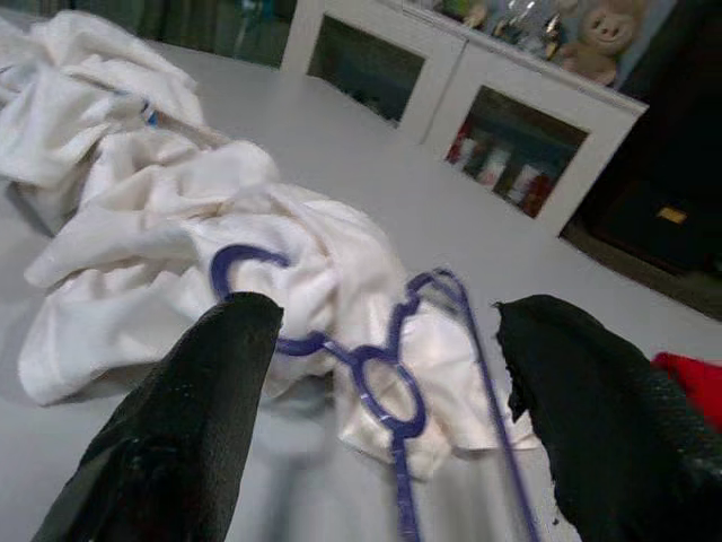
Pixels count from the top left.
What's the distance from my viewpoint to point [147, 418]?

~6.1cm.

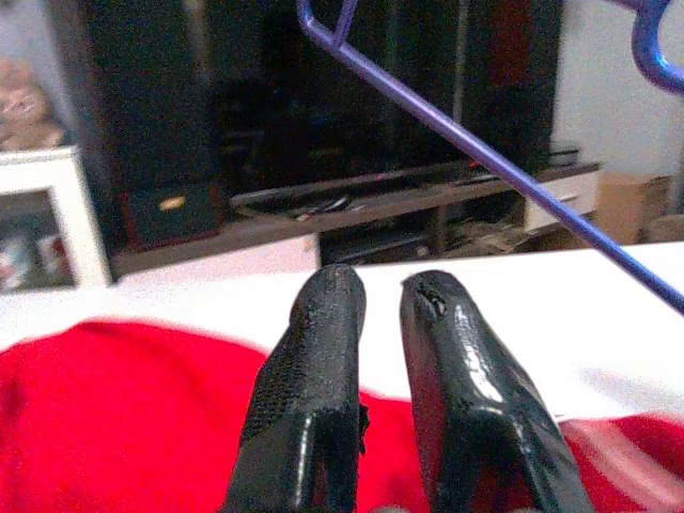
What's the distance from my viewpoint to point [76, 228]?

~103.2cm.

